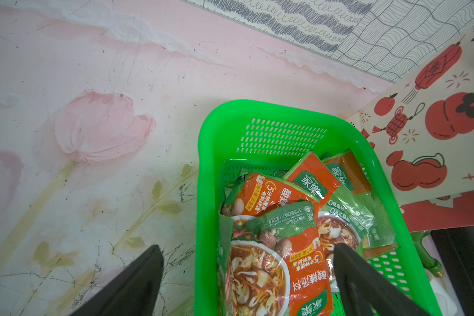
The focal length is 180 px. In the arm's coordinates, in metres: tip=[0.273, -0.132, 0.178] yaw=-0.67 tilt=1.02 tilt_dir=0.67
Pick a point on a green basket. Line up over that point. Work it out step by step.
Green basket: at (255, 135)
Where the gripper would land: (226, 256)
Gap right in the image: about 0.048 m
Gap up in the image: about 0.147 m
Image right, in the arm's axes = (cos(yaw), sin(yaw)) = (cos(-0.67), sin(-0.67)) = (0.784, -0.621)
Image up, in the arm's axes = (-sin(yaw), cos(yaw)) = (0.621, 0.784)
Move = gap right * image right + gap up * image up = 0.048 * (0.784, -0.621) + 0.147 * (0.621, 0.784) = (0.129, 0.085) m
Target = tip + move = (0.273, -0.132) + (0.129, 0.085) = (0.402, -0.047) m
Length of the move = sqrt(0.129^2 + 0.085^2) = 0.154 m
Lined up before moving (within 0.02 m)? 0.154 >= 0.02, so no
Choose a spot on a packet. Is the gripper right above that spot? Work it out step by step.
Packet: at (273, 278)
Where the gripper would land: (226, 256)
Gap right in the image: about 0.063 m
Gap up in the image: about -0.019 m
Image right, in the arm's axes = (cos(yaw), sin(yaw)) = (cos(-0.67), sin(-0.67)) = (0.784, -0.621)
Image up, in the arm's axes = (-sin(yaw), cos(yaw)) = (0.621, 0.784)
Move = gap right * image right + gap up * image up = 0.063 * (0.784, -0.621) + (-0.019) * (0.621, 0.784) = (0.038, -0.054) m
Target = tip + move = (0.273, -0.132) + (0.038, -0.054) = (0.311, -0.186) m
Length of the move = sqrt(0.038^2 + (-0.054)^2) = 0.066 m
Lined up (within 0.02 m)? 0.066 >= 0.02, so no
